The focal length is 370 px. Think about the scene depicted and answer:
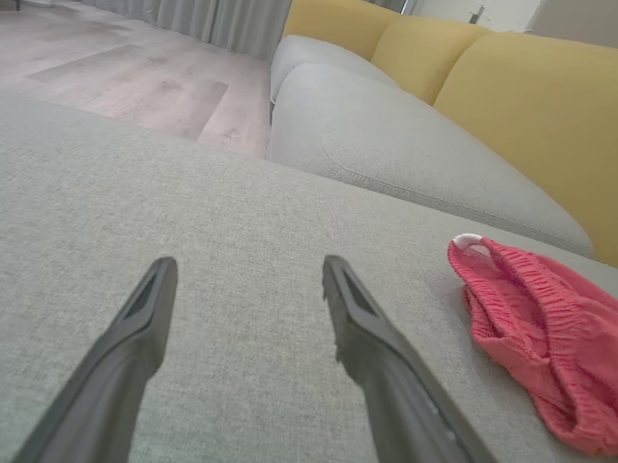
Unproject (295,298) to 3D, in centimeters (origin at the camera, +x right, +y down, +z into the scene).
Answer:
(-0.8, 3.8, 21.2)

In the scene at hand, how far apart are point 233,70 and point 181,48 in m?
0.495

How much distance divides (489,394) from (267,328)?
123mm

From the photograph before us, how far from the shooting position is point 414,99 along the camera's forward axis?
134.3 centimetres

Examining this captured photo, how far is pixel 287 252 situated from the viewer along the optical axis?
246mm

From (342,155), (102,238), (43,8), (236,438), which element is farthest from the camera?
(43,8)

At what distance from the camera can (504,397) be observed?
0.691 feet

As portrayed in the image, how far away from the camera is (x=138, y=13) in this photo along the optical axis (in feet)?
10.127

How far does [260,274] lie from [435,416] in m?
0.161

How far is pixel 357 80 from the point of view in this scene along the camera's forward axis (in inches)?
48.82

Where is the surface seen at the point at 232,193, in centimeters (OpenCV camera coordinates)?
(-6.1, -3.0, 28.9)

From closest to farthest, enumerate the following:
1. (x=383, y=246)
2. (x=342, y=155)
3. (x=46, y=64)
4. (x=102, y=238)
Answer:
(x=102, y=238) < (x=383, y=246) < (x=342, y=155) < (x=46, y=64)

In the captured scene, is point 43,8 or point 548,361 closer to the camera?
point 548,361

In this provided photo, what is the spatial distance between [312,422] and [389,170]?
0.514 metres

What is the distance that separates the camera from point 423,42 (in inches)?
73.26

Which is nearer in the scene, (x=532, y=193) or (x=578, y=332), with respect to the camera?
(x=578, y=332)

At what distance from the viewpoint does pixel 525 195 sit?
29.19 inches

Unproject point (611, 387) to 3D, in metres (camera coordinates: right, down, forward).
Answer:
(0.149, 0.077, 0.199)

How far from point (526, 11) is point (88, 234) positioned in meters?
2.107

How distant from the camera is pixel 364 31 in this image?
2.561m

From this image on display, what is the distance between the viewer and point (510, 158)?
1.078 m

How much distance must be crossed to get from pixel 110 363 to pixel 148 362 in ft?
0.038
